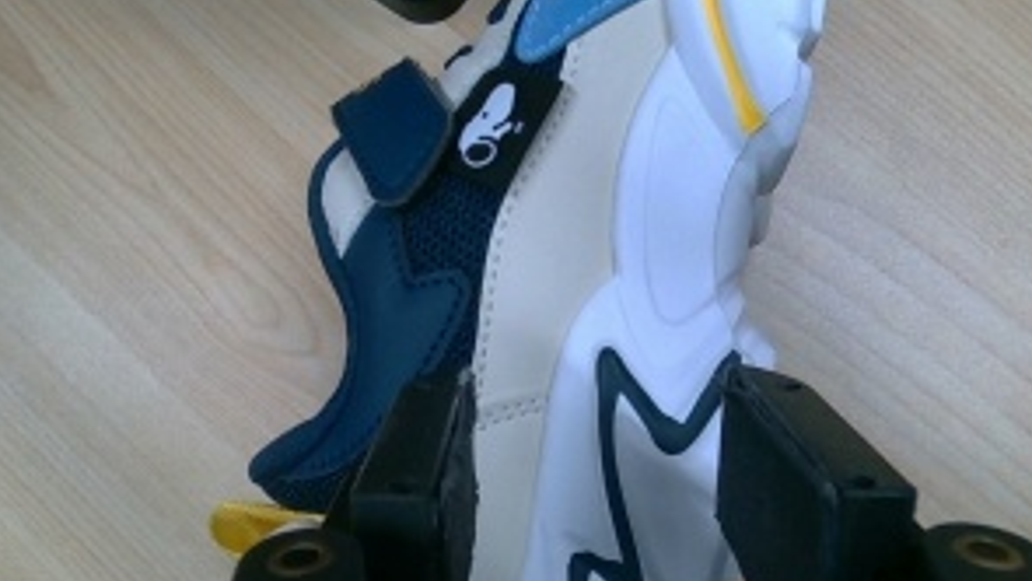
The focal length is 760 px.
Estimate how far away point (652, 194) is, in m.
0.131
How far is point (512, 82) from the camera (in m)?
0.138
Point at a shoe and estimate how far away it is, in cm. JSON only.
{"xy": [547, 274], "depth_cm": 13.5}
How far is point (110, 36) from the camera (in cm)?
22.9
